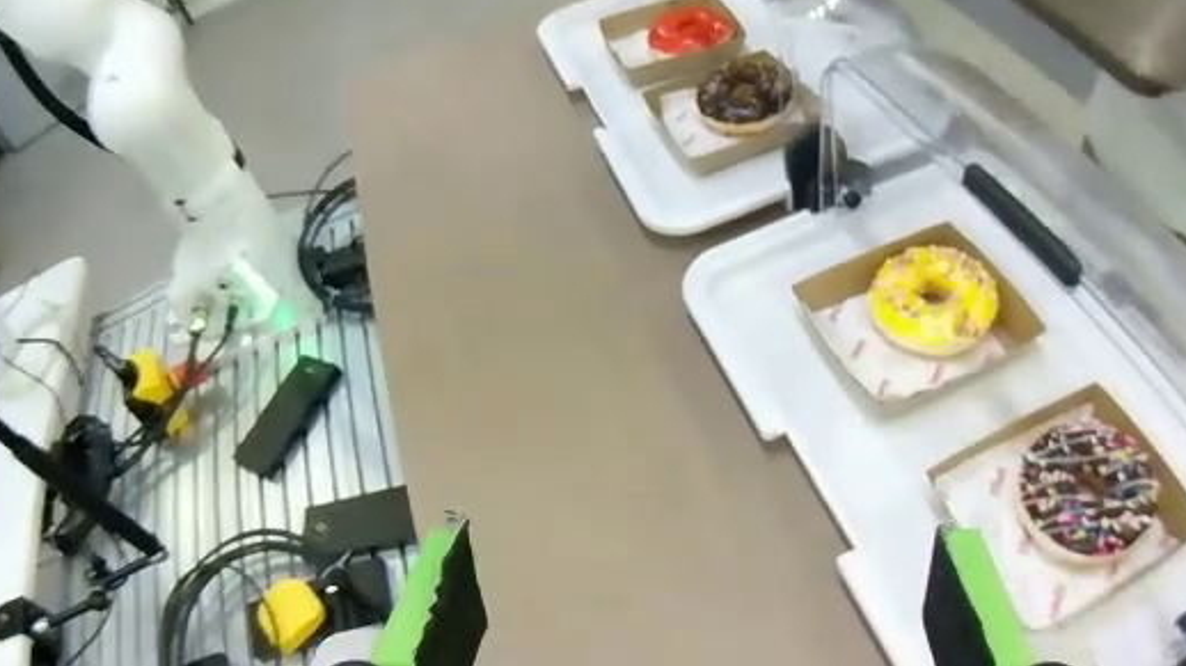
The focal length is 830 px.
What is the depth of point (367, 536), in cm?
72.9
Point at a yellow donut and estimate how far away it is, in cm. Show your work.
Location: (930, 298)
Edges: (868, 300), (997, 300)
Span in pixels = 997 - 868 = 129 px
Actual span ~ 9.5 cm
Distance from the camera = focal length * actual span / span in pixels = 830 * 9.5 / 129 = 61.1 cm
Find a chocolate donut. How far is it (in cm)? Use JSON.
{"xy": [1088, 484], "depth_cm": 45.6}
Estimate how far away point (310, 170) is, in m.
2.391
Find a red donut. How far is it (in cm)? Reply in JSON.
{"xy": [688, 30], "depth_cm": 87.6}
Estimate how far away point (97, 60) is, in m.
0.685
